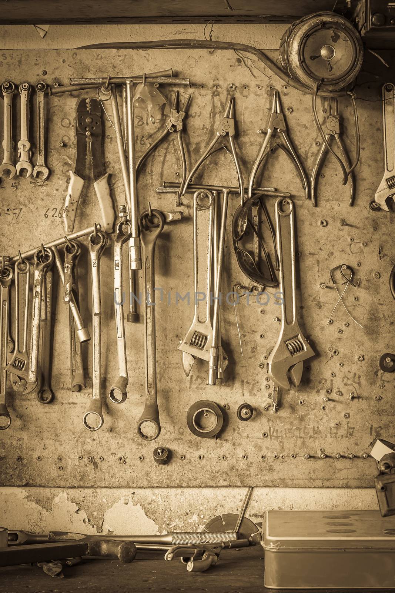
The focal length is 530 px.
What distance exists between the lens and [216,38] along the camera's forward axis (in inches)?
88.7

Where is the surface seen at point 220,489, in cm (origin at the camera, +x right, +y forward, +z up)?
(9, 216, -78)

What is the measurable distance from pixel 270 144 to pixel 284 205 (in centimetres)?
26

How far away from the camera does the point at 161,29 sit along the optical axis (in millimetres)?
2262

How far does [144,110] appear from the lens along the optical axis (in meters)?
2.24

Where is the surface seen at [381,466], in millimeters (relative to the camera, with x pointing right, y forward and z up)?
(648, 1869, -597)

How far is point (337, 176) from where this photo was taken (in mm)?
2229

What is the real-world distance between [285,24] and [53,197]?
1226mm

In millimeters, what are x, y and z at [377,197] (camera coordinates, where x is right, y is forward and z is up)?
(740, 2186, 406)

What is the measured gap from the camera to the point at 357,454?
215 centimetres

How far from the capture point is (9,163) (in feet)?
7.34

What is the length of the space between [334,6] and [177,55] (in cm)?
66

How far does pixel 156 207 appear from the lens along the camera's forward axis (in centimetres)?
224

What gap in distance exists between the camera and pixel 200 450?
2172 mm

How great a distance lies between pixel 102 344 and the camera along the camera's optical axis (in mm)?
2225

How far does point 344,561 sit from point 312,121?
5.42ft

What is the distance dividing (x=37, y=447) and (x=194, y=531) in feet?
2.38

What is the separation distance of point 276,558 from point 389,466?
55 cm
